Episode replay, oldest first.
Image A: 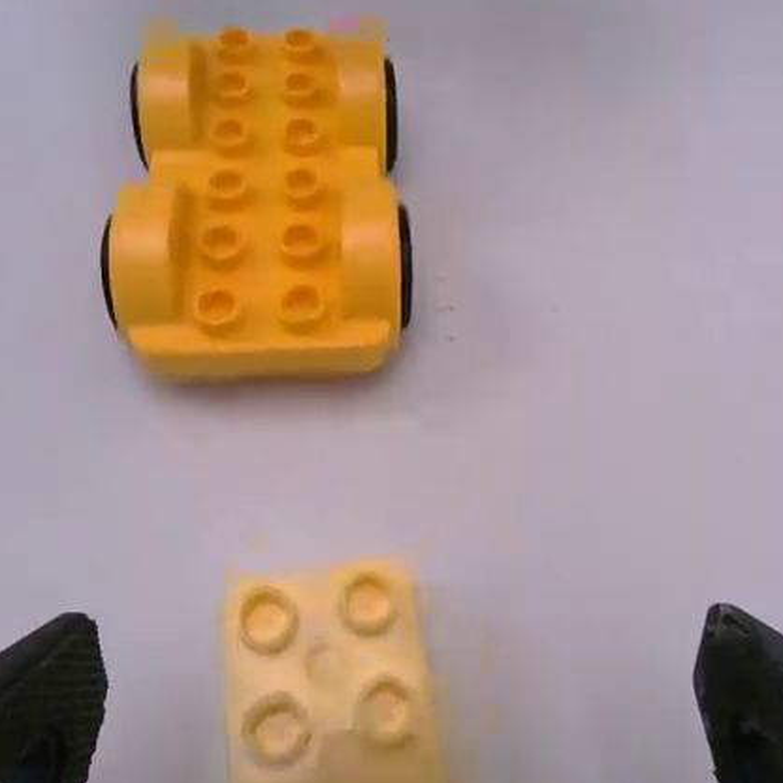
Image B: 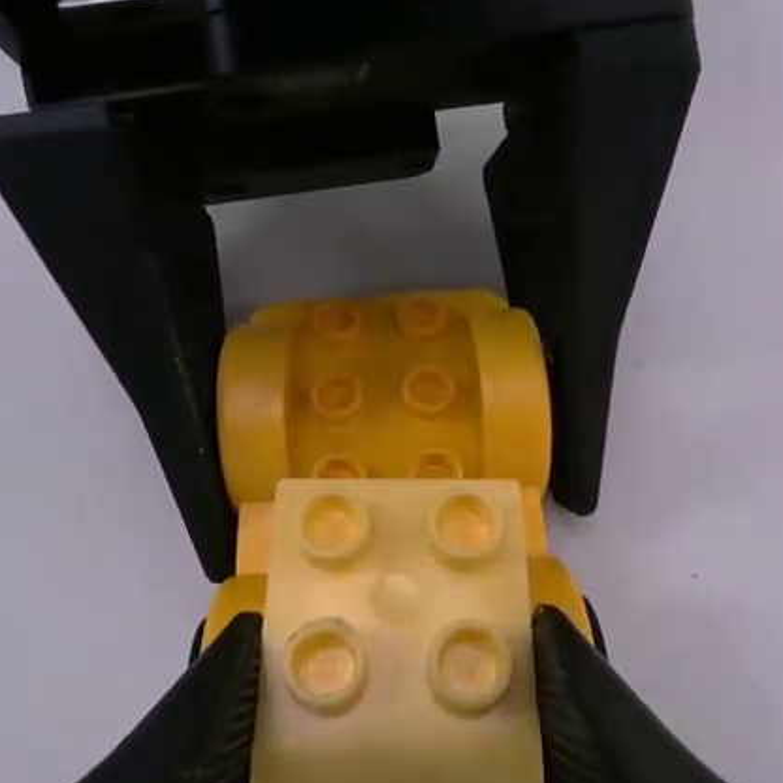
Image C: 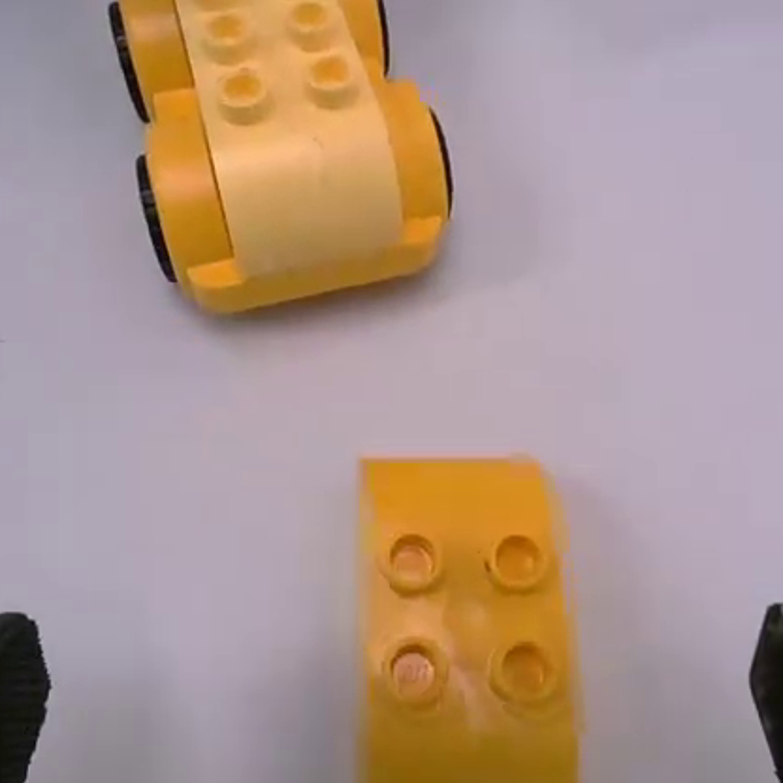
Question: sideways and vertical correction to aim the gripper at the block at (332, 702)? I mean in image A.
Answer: Left by 10 millimeters / down by 20 millimeters.

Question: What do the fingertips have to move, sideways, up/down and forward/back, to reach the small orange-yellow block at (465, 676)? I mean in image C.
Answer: Right by 9 millimeters / down by 8 millimeters / forward by 4 millimeters.

